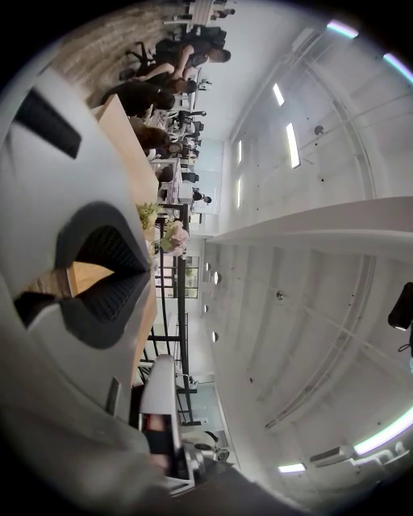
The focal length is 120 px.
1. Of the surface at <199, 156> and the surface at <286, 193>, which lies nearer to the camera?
surface at <286, 193>
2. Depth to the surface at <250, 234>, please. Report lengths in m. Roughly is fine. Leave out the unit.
2.4
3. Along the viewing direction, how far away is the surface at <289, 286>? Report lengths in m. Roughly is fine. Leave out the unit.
2.9
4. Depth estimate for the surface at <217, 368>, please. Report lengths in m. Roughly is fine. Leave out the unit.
4.8
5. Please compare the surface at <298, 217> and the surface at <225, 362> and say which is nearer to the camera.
surface at <298, 217>
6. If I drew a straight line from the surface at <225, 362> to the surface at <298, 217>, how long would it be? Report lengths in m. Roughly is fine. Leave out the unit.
6.8
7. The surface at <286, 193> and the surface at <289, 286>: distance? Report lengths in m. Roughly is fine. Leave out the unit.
2.7
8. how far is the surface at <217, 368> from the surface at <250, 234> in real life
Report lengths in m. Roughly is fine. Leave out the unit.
6.2
